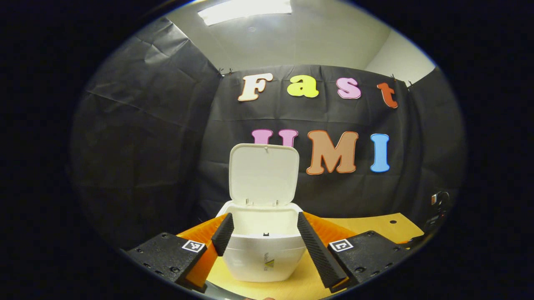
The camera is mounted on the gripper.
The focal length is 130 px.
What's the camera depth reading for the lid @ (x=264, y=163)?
34.5 centimetres.
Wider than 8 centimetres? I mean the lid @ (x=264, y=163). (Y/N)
Y.
